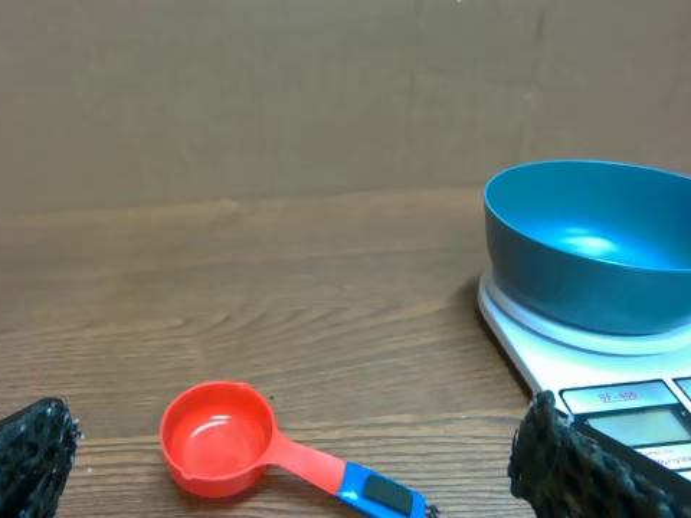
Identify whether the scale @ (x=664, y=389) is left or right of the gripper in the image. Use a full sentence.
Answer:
Relative to the gripper, the scale @ (x=664, y=389) is on the right.
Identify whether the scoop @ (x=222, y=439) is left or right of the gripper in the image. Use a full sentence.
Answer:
Relative to the gripper, the scoop @ (x=222, y=439) is on the left.
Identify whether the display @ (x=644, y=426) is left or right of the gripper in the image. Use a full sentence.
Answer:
Relative to the gripper, the display @ (x=644, y=426) is on the right.
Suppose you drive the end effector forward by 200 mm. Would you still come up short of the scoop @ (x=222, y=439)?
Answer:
no
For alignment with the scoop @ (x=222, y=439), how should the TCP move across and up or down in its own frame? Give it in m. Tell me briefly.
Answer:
Move 0.048 m to the left and 0.146 m down.
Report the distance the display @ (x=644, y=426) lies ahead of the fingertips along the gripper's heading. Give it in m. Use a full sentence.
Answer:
The remaining forward travel before the fingers are even with the display @ (x=644, y=426) is 0.124 m.
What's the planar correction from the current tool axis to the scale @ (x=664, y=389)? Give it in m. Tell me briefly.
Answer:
Go 0.219 m to the right and 0.121 m down.
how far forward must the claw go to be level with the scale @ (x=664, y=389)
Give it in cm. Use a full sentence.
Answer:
The approach depth from the fingertips to the scale @ (x=664, y=389) is about 14.7 cm.
